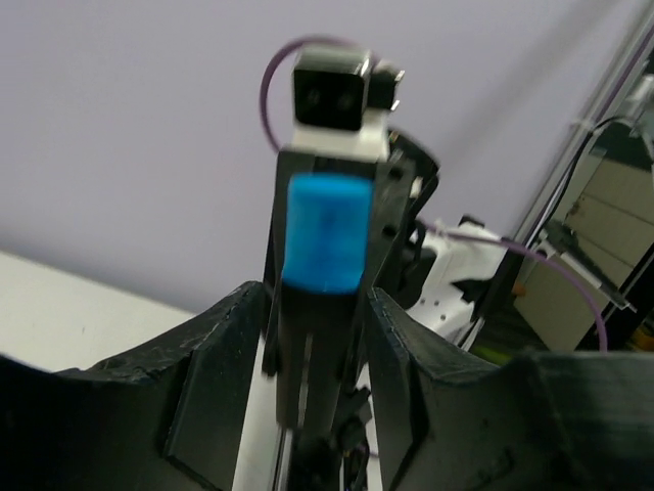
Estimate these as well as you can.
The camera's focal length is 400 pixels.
the small blue cap near column 328, row 217 less than 3 inches from the end effector fingertips -> yes
